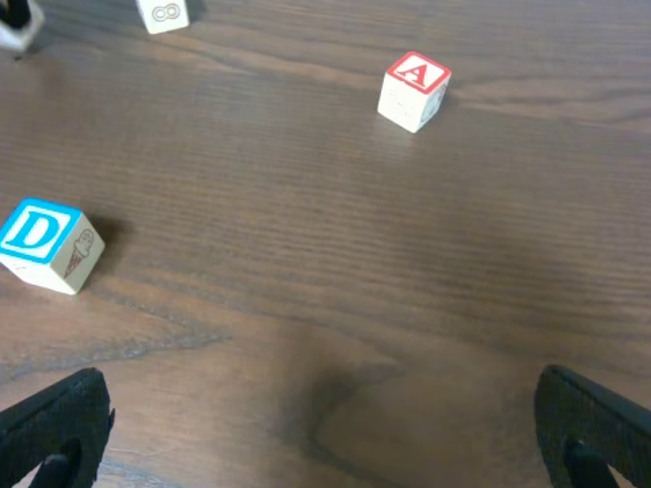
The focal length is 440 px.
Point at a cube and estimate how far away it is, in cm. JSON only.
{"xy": [45, 244], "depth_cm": 18.9}
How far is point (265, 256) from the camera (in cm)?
22.6
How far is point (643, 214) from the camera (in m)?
0.251
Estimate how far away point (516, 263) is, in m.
0.231
